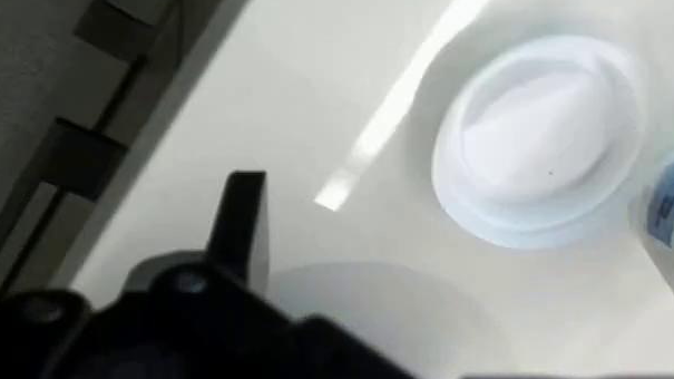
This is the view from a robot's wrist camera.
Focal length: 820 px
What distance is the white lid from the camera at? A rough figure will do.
About 34 cm from the camera.
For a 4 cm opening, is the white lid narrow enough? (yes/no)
No.
